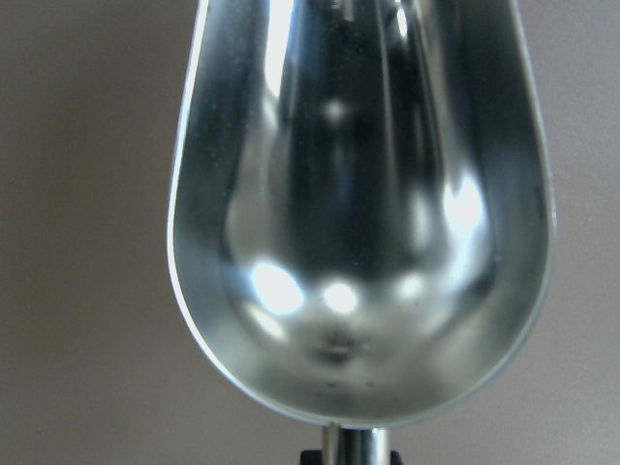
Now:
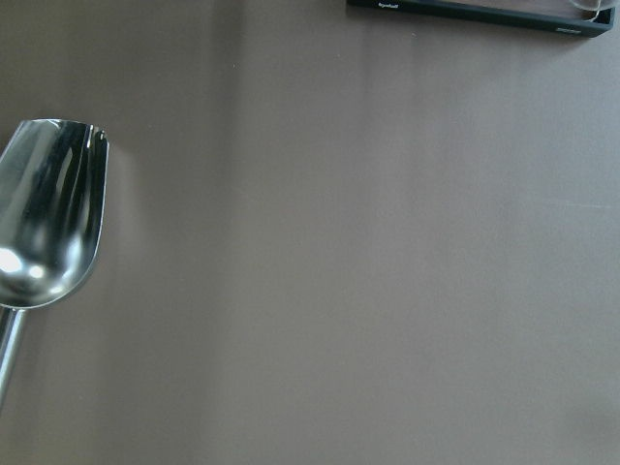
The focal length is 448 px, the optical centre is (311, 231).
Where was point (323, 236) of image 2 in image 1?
out of view
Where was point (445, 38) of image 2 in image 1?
out of view
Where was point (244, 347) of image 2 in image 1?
out of view
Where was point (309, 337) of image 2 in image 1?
out of view
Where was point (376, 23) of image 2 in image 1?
out of view
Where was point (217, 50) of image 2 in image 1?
out of view
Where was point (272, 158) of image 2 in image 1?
out of view
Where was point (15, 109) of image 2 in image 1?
out of view
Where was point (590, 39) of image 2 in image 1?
out of view
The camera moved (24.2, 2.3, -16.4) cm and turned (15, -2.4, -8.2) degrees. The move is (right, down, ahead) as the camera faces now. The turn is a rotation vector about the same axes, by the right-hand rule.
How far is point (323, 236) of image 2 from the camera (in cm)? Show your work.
Same point in image 1: out of view, so can't triangulate
Depth ~ 36.3 cm
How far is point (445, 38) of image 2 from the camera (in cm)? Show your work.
Same point in image 1: out of view, so can't triangulate
Depth ~ 36.1 cm
